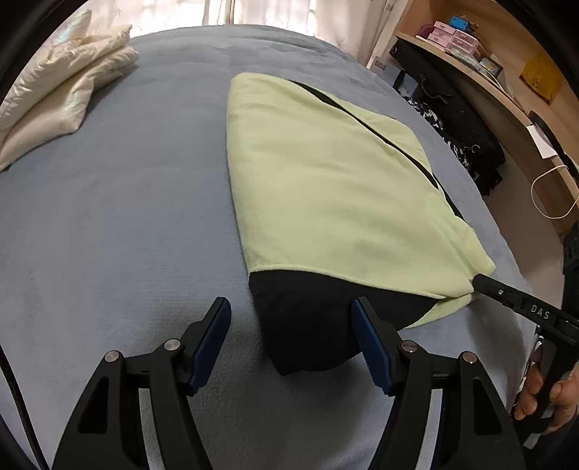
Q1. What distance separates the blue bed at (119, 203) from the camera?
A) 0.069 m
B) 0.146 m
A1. B

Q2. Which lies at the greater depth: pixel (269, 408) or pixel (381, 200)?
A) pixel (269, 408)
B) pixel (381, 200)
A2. B

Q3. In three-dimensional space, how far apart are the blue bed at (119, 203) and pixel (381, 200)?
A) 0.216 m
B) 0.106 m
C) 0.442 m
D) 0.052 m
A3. A

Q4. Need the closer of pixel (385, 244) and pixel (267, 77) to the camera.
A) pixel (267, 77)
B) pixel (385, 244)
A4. B

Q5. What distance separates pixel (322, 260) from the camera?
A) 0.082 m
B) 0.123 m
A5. B

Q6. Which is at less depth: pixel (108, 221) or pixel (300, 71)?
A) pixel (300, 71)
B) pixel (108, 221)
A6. B

